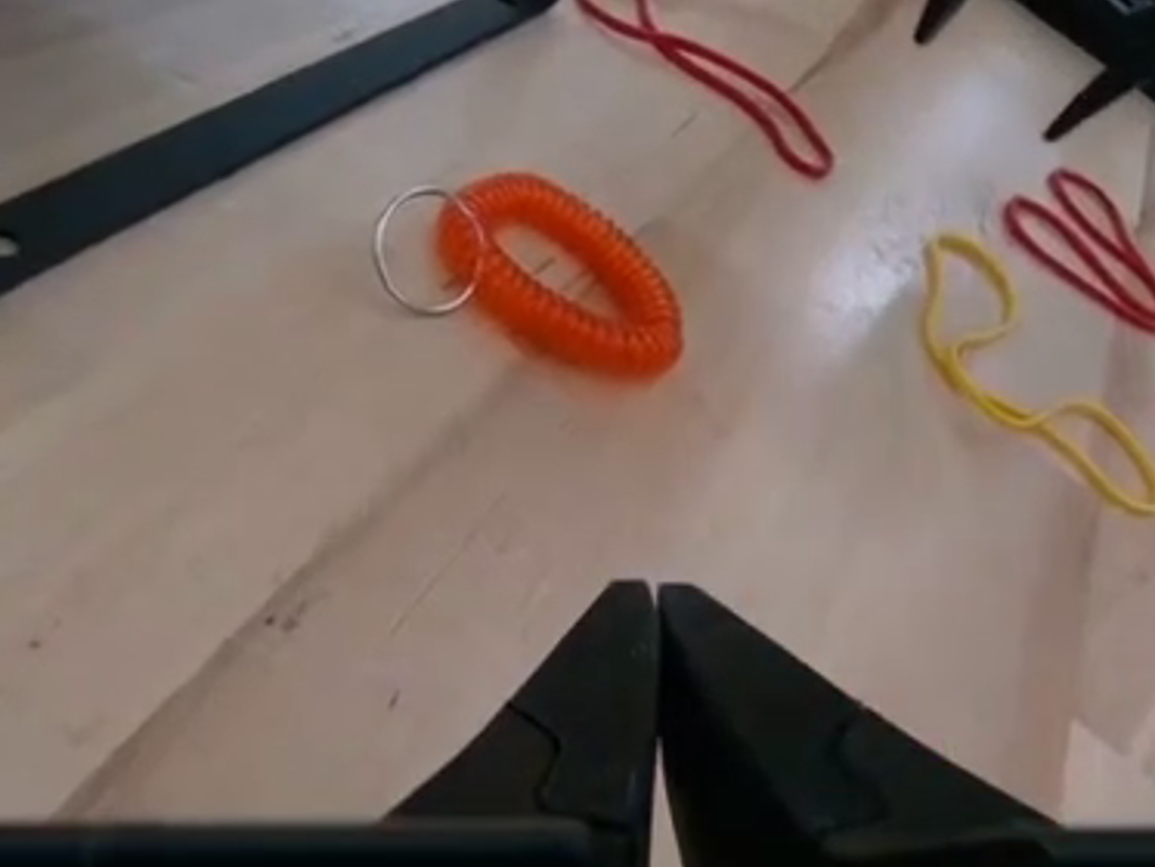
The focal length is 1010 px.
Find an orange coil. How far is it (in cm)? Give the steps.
Position in the image: (627, 345)
Endpoints: (462, 190), (666, 371)
Size in pixels = √((666 − 462)² + (371 − 190)²) = 273 px
Physical size ≈ 6.0 cm
Depth = focal length × physical size ÷ size in pixels = 1010 × 6.0 ÷ 273 = 22.2 cm
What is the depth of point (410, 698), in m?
0.152
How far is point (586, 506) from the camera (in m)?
0.189
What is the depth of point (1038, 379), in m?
0.290
